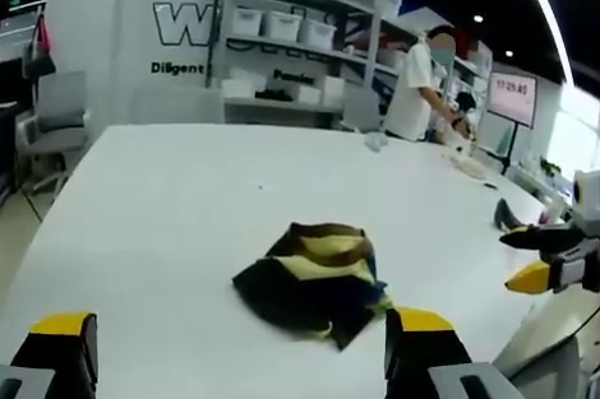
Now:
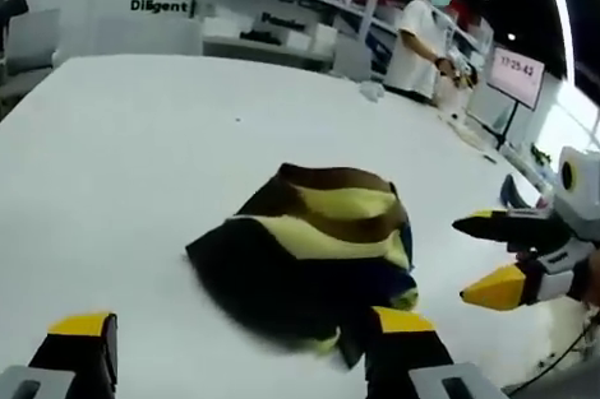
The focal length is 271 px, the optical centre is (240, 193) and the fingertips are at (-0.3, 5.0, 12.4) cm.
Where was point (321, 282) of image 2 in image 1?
[315, 293]
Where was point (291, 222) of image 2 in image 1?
[297, 259]
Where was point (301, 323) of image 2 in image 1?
[305, 320]
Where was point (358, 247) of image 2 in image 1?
[335, 270]
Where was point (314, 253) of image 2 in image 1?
[310, 275]
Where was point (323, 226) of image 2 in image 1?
[315, 259]
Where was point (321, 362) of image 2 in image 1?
[320, 347]
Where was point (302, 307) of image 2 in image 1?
[305, 310]
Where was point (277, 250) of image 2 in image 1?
[288, 276]
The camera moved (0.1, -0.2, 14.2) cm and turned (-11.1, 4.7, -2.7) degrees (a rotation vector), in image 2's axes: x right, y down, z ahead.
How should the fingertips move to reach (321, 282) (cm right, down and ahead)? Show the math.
In image 1: (315, 293)
Lens distortion: too large to triangulate
Estimated depth ≈ 19.3 cm
Right of the camera ≈ 6.1 cm
Down from the camera ≈ 6.8 cm
From the fingertips = (right, down, depth) - fingertips = (6.1, 6.8, 19.3) - (-0.3, 5.0, 12.4) = (6.4, 1.8, 6.9) cm
Would the fingertips close on that exact spot? no
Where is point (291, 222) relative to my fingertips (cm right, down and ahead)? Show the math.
In image 1: (297, 259)
Lens distortion: small
Corrected for the turn = (297, 259) rotated by (11.1, -4.7, 2.7) degrees = (271, 207)
Parallax in x = 271 - 291 = -20 px
Pixels from centre = 271 - 240 = 31 px
Depth = (focal length × move right - pixels from centre × move ahead) / parallax = (271 × 0.1 - 31 × 14.2) / (-20) = (27.1 - 440.2) / (-20) = -413.1 / (-20) = 20.7 cm
Right of the camera = (x - centre x) × depth / focal length = (291 - 240) × 20.7 / 271 = 3.9 cm
Down from the camera = (y - centre y) × depth / focal length = (222 - 193) × 20.7 / 271 = 2.2 cm
From the fingertips = (right, down, depth) - fingertips = (3.9, 2.2, 20.7) - (-0.3, 5.0, 12.4) = (4.2, -2.8, 8.3) cm
Would the fingertips close on that exact spot? no
